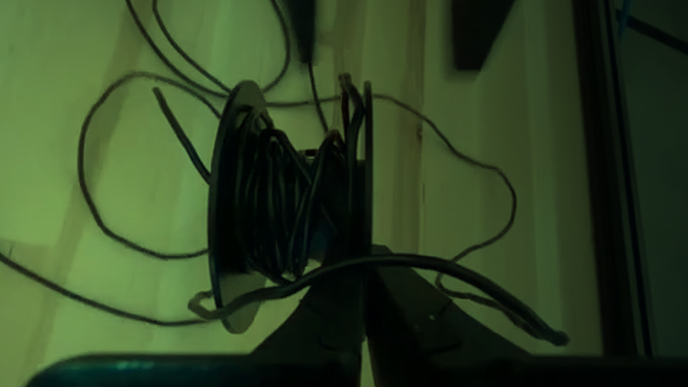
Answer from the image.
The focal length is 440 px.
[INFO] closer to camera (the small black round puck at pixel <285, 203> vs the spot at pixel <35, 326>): The small black round puck at pixel <285, 203>
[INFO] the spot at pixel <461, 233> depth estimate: 26 cm
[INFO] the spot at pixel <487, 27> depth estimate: 10 cm
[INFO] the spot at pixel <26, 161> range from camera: 18 cm
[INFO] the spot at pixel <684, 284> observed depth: 162 cm
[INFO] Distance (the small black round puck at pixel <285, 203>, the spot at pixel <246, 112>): 3 cm
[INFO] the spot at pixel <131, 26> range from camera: 21 cm
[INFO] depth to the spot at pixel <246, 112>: 12 cm
